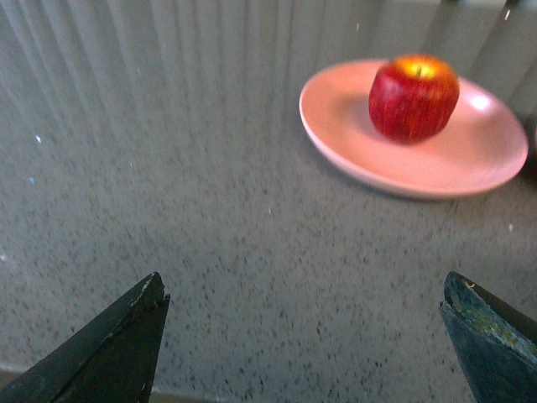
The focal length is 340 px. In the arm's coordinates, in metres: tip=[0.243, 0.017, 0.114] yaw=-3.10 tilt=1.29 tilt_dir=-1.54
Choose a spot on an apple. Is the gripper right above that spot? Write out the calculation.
Apple: at (414, 91)
Spot straight below the gripper: (275, 382)
Offset right in the picture: about 0.106 m
Offset up in the picture: about 0.189 m
Picture right, in the arm's axes = (cos(yaw), sin(yaw)) = (cos(-3.10), sin(-3.10)) = (-0.999, -0.042)
Picture up, in the arm's axes = (-sin(yaw), cos(yaw)) = (0.042, -0.999)
Move = offset right * picture right + offset up * picture up = 0.106 * (-0.999, -0.042) + 0.189 * (0.042, -0.999) = (-0.098, -0.193) m
Goal = tip + move = (0.243, 0.017) + (-0.098, -0.193) = (0.145, -0.176) m
Distance to move = sqrt((-0.098)^2 + (-0.193)^2) = 0.216 m
Lined up (within 0.02 m)? 0.216 >= 0.02, so no
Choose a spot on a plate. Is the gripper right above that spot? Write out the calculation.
Plate: at (480, 150)
Spot straight below the gripper: (275, 382)
Offset right in the picture: about 0.187 m
Offset up in the picture: about 0.190 m
Picture right, in the arm's axes = (cos(yaw), sin(yaw)) = (cos(-3.10), sin(-3.10)) = (-0.999, -0.042)
Picture up, in the arm's axes = (-sin(yaw), cos(yaw)) = (0.042, -0.999)
Move = offset right * picture right + offset up * picture up = 0.187 * (-0.999, -0.042) + 0.190 * (0.042, -0.999) = (-0.179, -0.198) m
Goal = tip + move = (0.243, 0.017) + (-0.179, -0.198) = (0.064, -0.181) m
Distance to move = sqrt((-0.179)^2 + (-0.198)^2) = 0.267 m
Lined up (within 0.02 m)? 0.267 >= 0.02, so no
